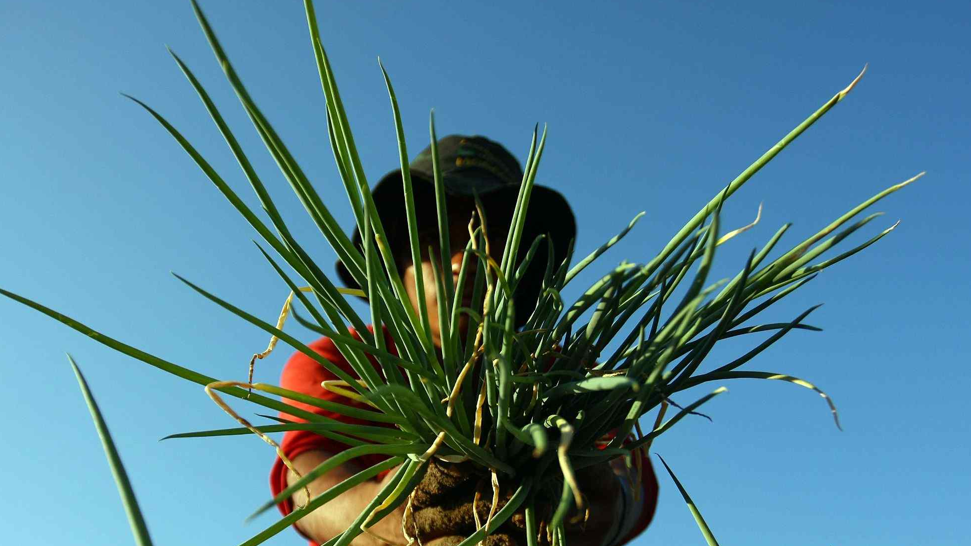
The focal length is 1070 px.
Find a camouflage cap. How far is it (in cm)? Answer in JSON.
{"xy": [469, 182], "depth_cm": 134.3}
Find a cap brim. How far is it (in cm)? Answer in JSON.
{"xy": [534, 225], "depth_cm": 150.6}
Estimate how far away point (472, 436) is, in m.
0.83
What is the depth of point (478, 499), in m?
0.83
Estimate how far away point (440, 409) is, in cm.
81.4
